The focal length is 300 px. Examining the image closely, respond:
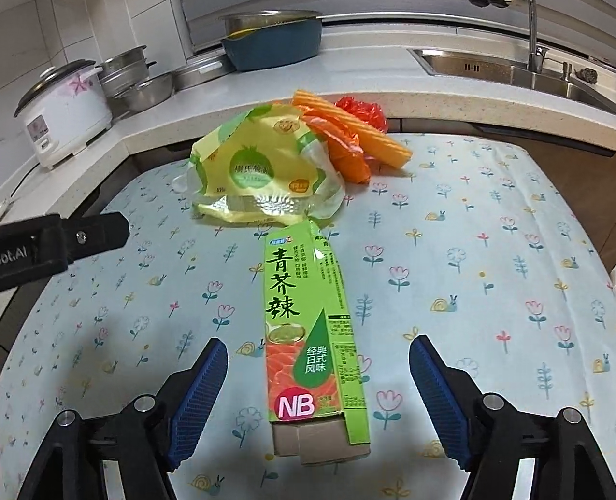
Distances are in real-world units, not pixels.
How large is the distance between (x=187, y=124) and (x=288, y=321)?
40.8cm

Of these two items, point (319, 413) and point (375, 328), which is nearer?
point (319, 413)

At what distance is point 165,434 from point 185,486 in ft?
0.384

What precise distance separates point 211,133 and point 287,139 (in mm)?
75

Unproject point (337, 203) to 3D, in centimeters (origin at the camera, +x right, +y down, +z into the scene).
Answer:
(2.7, -4.2, 26.9)

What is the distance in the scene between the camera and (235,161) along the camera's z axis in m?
0.275

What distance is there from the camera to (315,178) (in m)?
0.262

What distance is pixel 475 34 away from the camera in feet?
2.080

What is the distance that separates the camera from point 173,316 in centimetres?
22.8

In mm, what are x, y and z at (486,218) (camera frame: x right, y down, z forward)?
(165, -32, 242)

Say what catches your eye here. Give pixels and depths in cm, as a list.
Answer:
- flowered tablecloth (486, 251): 21.5 cm
- green wasabi carton (312, 333): 17.2 cm
- yellow-green plastic bag (264, 169): 27.3 cm

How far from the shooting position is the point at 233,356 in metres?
0.192

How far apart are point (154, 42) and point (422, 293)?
1.197 metres

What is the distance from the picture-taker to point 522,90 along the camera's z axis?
35.0cm

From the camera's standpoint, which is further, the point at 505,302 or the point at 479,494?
the point at 505,302

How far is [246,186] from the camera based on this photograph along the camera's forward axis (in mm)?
279

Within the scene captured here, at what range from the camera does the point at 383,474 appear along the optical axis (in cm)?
12.1

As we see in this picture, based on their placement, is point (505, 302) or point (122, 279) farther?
point (122, 279)
